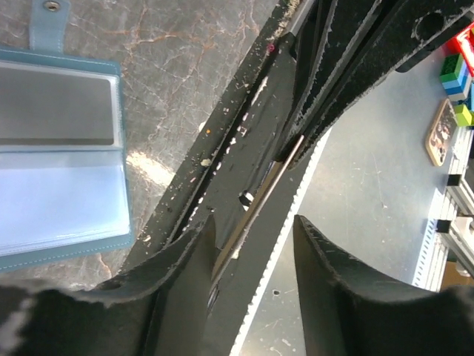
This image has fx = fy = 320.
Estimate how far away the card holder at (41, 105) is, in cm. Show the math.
Real span ≈ 15.6 cm
Edges: (37, 52), (55, 260)
Span in the image = √((55 - 37)² + (260 - 52)²) = 209 px
Distance from the camera = focal length · real span / span in the image = 320 · 15.6 / 209 = 23.9 cm
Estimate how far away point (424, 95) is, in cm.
64.1
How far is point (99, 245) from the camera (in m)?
0.26
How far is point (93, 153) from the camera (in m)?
0.25
